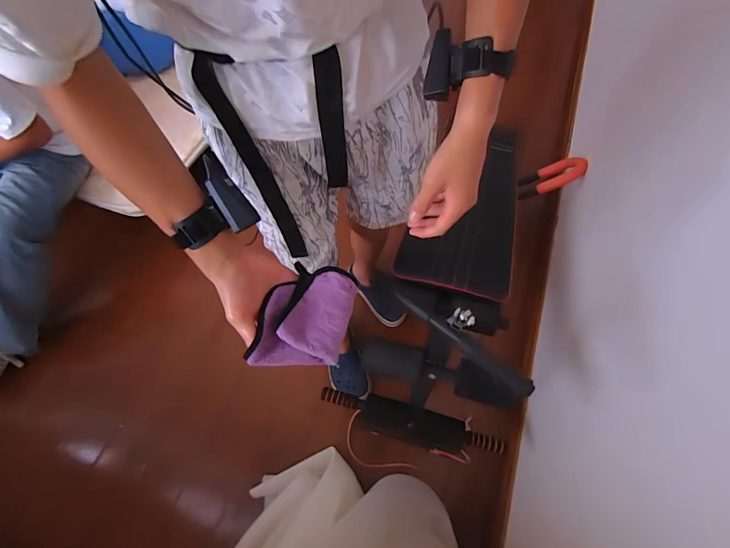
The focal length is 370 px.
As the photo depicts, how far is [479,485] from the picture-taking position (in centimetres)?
103.4

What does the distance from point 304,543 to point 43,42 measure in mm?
997

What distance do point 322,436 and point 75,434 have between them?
0.913 meters

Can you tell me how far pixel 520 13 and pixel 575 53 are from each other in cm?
205.5

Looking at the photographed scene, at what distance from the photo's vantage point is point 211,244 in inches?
17.48

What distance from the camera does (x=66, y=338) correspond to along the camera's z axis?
4.308 feet

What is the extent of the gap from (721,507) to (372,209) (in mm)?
653

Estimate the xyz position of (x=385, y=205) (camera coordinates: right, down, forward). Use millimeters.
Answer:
(41, -137, 734)

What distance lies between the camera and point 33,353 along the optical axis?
1275 mm

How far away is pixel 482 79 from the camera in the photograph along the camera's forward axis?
1.265 ft

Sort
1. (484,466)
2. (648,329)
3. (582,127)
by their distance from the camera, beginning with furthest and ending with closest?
(582,127) > (484,466) > (648,329)

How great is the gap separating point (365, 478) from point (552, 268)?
2.972 ft

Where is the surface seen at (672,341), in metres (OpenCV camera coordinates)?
(0.487, 0.107, 0.579)

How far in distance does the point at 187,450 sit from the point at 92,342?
0.581 meters

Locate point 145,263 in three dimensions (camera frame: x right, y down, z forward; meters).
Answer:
(-0.930, -0.044, 1.550)

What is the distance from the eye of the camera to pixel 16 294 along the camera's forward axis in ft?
3.795

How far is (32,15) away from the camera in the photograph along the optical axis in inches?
9.87

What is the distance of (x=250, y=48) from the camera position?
376 millimetres

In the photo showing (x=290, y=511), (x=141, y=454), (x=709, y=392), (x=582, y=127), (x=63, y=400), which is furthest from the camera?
(x=582, y=127)

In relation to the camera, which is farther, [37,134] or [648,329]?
[37,134]

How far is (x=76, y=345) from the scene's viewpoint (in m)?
1.330

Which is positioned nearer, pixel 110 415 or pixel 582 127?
pixel 110 415

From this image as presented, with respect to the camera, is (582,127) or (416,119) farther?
(582,127)
